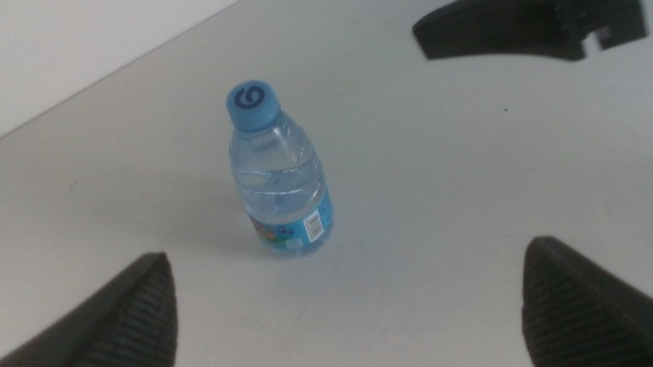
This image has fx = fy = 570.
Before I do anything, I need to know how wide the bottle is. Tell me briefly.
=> It measures about 0.059 meters.
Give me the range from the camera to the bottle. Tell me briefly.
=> About 0.375 meters from the camera.
